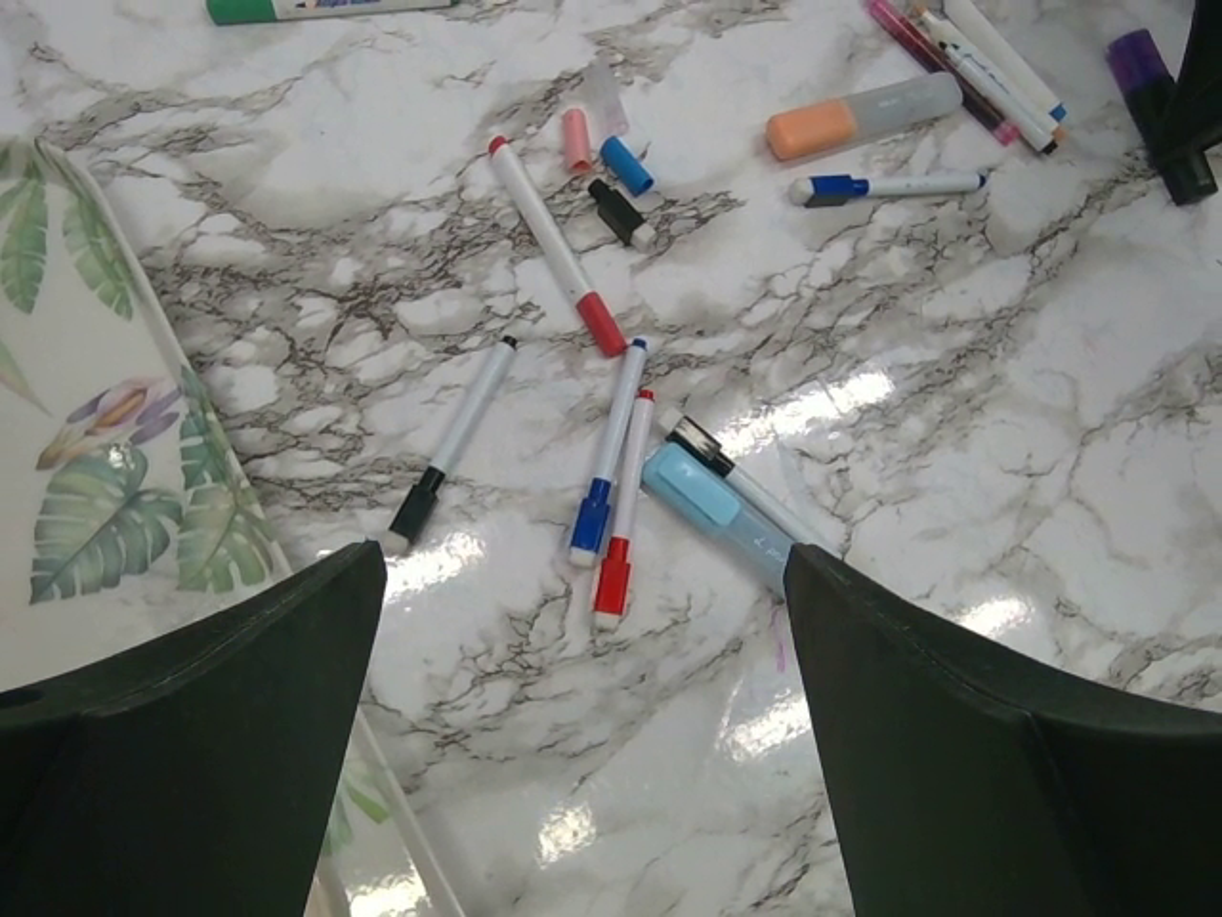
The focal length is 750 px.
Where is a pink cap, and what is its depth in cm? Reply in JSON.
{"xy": [579, 161], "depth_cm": 36.9}
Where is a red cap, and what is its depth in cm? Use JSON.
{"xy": [592, 310], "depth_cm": 35.5}
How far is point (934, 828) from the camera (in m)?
0.08
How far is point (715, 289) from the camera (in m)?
0.38
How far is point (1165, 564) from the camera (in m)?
0.38
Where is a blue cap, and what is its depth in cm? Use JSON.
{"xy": [617, 157], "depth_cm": 37.3}
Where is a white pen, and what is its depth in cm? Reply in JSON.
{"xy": [413, 514], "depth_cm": 32.2}
